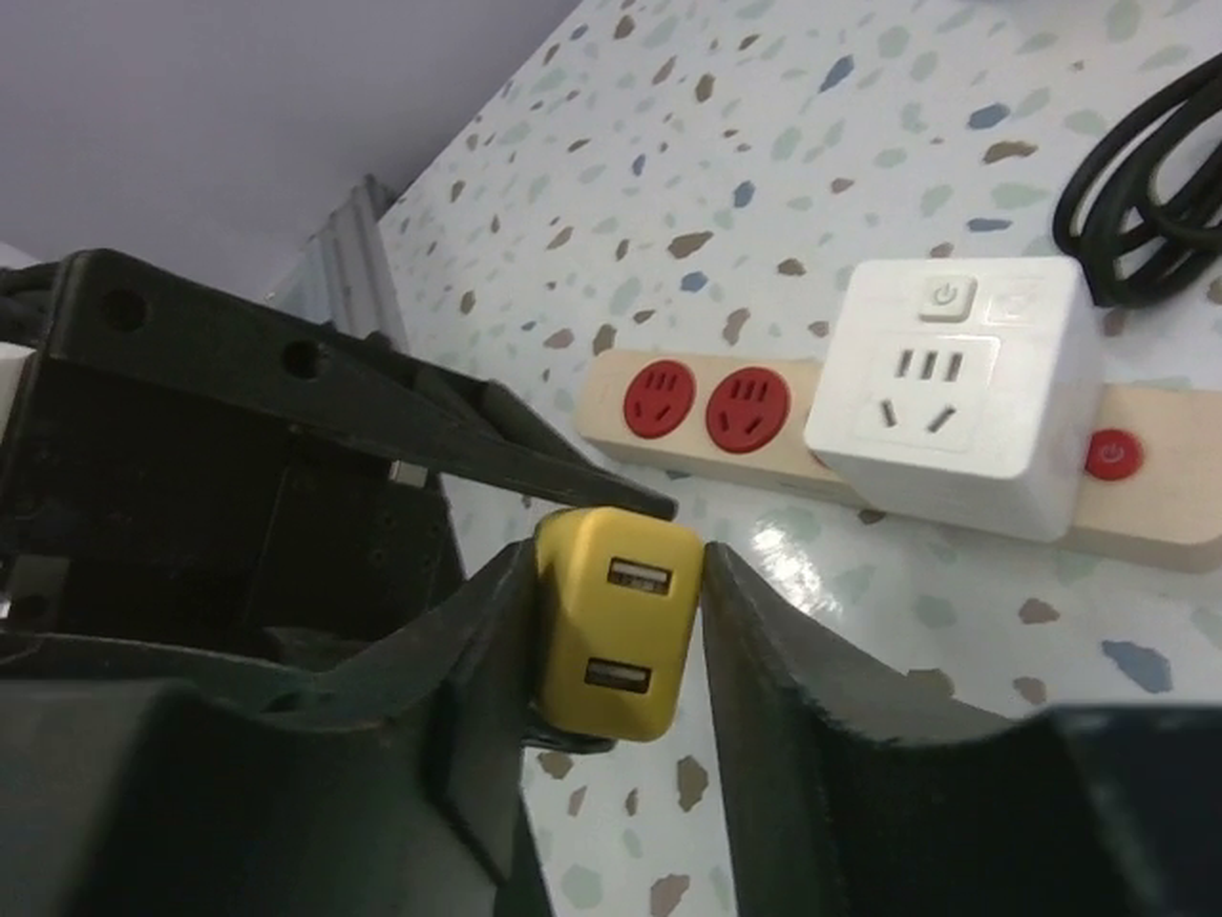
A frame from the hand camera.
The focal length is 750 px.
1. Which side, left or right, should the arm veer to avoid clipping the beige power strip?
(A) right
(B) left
(B)
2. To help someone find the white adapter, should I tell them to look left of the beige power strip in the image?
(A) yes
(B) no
(A)
